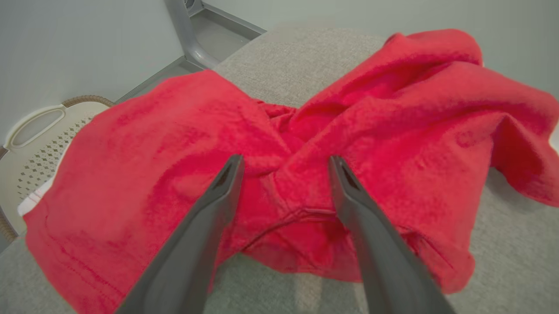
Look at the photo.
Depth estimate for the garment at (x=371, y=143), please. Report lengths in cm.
11.1 centimetres
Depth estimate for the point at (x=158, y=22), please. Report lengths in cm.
47.5 centimetres
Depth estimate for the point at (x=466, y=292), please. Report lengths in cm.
11.2 centimetres
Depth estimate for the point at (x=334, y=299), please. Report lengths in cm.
11.0 centimetres
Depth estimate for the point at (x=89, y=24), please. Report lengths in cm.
36.3 centimetres
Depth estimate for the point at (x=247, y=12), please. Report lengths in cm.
67.5 centimetres
